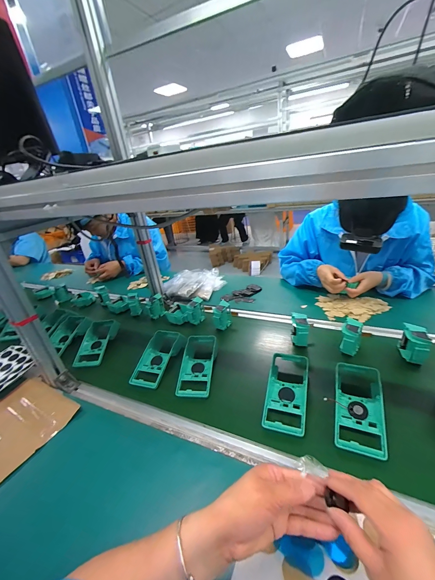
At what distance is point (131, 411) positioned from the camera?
0.568 m

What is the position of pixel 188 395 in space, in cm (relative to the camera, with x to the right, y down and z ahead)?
(-6.7, 24.8, 58.8)

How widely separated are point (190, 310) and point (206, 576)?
632 millimetres

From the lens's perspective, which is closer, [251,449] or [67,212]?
[67,212]

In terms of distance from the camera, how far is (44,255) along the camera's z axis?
2.202 meters

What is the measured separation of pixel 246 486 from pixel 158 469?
27.7 cm

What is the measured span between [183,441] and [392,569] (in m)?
0.359

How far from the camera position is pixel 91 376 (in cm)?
77.0

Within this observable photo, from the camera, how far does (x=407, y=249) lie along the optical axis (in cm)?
86.2

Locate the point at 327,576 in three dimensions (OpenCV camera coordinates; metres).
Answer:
(0.129, 0.338, 0.293)

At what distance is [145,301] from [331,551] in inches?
34.20

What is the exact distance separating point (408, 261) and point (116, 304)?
112.4 cm

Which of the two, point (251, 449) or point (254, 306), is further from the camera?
point (254, 306)

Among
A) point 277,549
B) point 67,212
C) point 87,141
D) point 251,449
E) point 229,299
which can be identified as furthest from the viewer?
point 87,141

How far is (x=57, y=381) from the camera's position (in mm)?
645

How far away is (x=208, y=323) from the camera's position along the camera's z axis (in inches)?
35.20

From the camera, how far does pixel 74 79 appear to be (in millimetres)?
2047

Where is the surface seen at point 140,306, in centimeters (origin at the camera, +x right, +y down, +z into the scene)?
(-30.9, 6.8, 100.1)

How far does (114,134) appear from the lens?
756mm

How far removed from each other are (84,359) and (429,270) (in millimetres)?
1201

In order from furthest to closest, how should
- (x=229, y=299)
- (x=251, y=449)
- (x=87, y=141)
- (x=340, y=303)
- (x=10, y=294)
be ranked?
(x=87, y=141), (x=229, y=299), (x=340, y=303), (x=10, y=294), (x=251, y=449)

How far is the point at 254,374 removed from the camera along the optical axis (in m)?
0.659

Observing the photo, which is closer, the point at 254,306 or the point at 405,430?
the point at 405,430
